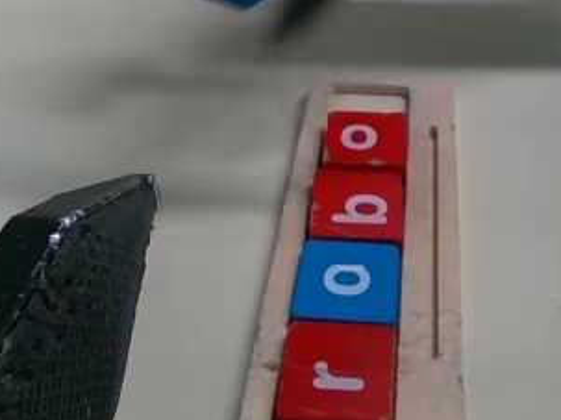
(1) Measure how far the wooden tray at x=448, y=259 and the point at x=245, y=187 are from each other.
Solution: about 8.0 centimetres
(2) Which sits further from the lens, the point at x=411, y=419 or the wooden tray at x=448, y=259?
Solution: the wooden tray at x=448, y=259
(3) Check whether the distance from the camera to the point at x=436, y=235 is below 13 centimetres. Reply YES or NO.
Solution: NO
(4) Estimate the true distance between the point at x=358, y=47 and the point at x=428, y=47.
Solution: about 3.3 centimetres
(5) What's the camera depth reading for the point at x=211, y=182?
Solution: about 27.5 centimetres
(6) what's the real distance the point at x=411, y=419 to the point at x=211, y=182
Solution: about 11.8 centimetres
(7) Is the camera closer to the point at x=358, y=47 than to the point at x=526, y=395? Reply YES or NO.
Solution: NO
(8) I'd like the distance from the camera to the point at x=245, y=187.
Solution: about 27.2 centimetres
